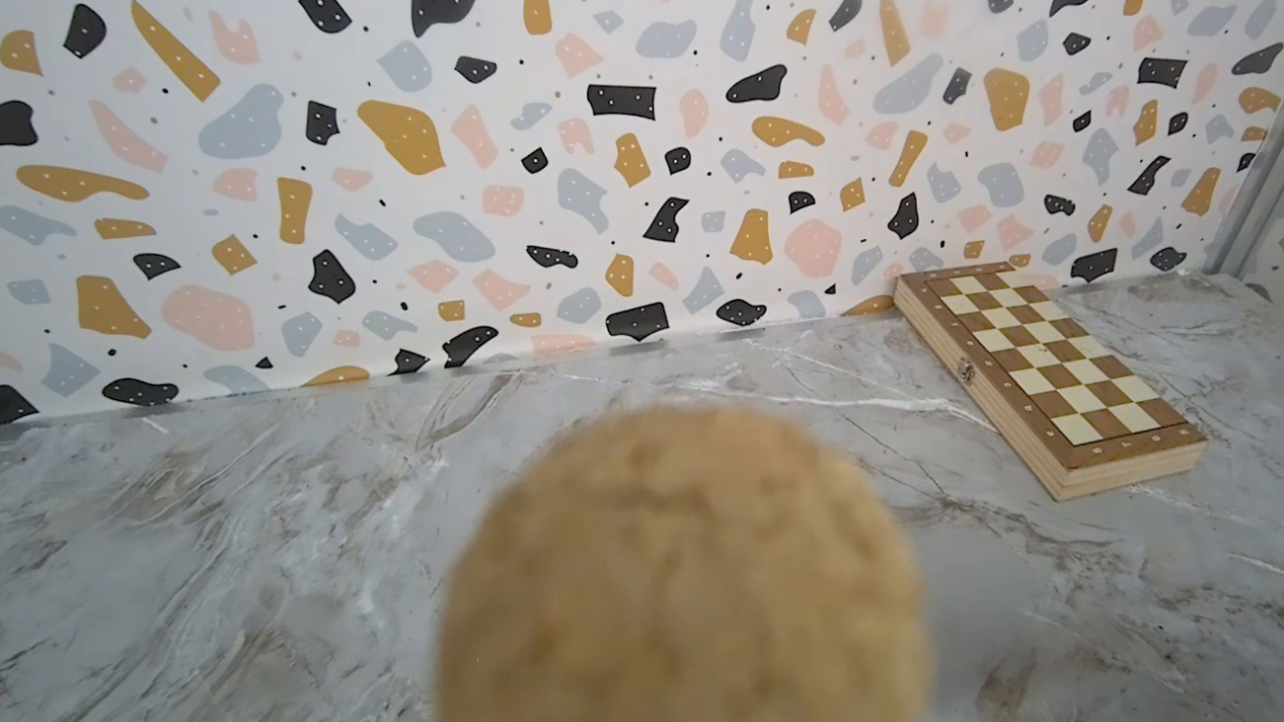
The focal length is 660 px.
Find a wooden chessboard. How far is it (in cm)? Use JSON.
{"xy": [1083, 417], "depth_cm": 49.8}
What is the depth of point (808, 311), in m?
0.659
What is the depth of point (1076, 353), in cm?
55.7
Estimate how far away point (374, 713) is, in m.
0.344
